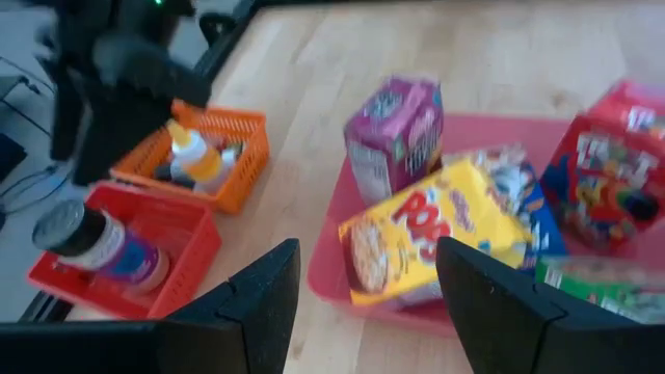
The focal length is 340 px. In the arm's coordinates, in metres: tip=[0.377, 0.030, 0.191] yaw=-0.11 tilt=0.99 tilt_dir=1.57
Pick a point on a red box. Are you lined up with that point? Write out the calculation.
Red box: pixel (609, 165)
Spot straight below the gripper: (390, 359)
Offset right in the image ≈ 0.155 m
Offset up in the image ≈ 0.093 m
Image right, in the arm's axes = (cos(yaw), sin(yaw)) = (cos(-0.11), sin(-0.11)) = (0.994, -0.110)
Image up, in the arm's axes = (-sin(yaw), cos(yaw)) = (0.110, 0.994)
Move = offset right × image right + offset up × image up = 0.155 × (0.994, -0.110) + 0.093 × (0.110, 0.994) = (0.164, 0.075) m
Goal = tip + move = (0.377, 0.030) + (0.164, 0.075) = (0.541, 0.105) m
Distance to move = √(0.164² + 0.075²) = 0.180 m
Lined up (within 0.02 m)? 0.180 ≥ 0.02, so no
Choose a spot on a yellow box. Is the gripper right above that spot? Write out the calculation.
Yellow box: pixel (422, 244)
Spot straight below the gripper: (390, 359)
Offset right in the image ≈ 0.032 m
Offset up in the image ≈ 0.061 m
Image right, in the arm's axes = (cos(yaw), sin(yaw)) = (cos(-0.11), sin(-0.11)) = (0.994, -0.110)
Image up, in the arm's axes = (-sin(yaw), cos(yaw)) = (0.110, 0.994)
Move = offset right × image right + offset up × image up = 0.032 × (0.994, -0.110) + 0.061 × (0.110, 0.994) = (0.039, 0.057) m
Goal = tip + move = (0.377, 0.030) + (0.039, 0.057) = (0.416, 0.087) m
Distance to move = √(0.039² + 0.057²) = 0.069 m
Lined up (within 0.02 m)? 0.069 ≥ 0.02, so no
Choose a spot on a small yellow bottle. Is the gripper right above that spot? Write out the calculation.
Small yellow bottle: pixel (192, 157)
Spot straight below the gripper: (390, 359)
Offset right in the image ≈ -0.158 m
Offset up in the image ≈ 0.156 m
Image right, in the arm's axes = (cos(yaw), sin(yaw)) = (cos(-0.11), sin(-0.11)) = (0.994, -0.110)
Image up, in the arm's axes = (-sin(yaw), cos(yaw)) = (0.110, 0.994)
Move = offset right × image right + offset up × image up = -0.158 × (0.994, -0.110) + 0.156 × (0.110, 0.994) = (-0.140, 0.172) m
Goal = tip + move = (0.377, 0.030) + (-0.140, 0.172) = (0.237, 0.202) m
Distance to move = √((-0.140)² + 0.172²) = 0.222 m
Lined up (within 0.02 m)? 0.222 ≥ 0.02, so no
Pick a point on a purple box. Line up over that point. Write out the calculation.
Purple box: pixel (393, 135)
Spot straight below the gripper: (390, 359)
Offset right in the image ≈ 0.019 m
Offset up in the image ≈ 0.115 m
Image right, in the arm's axes = (cos(yaw), sin(yaw)) = (cos(-0.11), sin(-0.11)) = (0.994, -0.110)
Image up, in the arm's axes = (-sin(yaw), cos(yaw)) = (0.110, 0.994)
Move = offset right × image right + offset up × image up = 0.019 × (0.994, -0.110) + 0.115 × (0.110, 0.994) = (0.032, 0.112) m
Goal = tip + move = (0.377, 0.030) + (0.032, 0.112) = (0.409, 0.142) m
Distance to move = √(0.032² + 0.112²) = 0.116 m
Already lined up (within 0.02 m)? 0.116 ≥ 0.02, so no
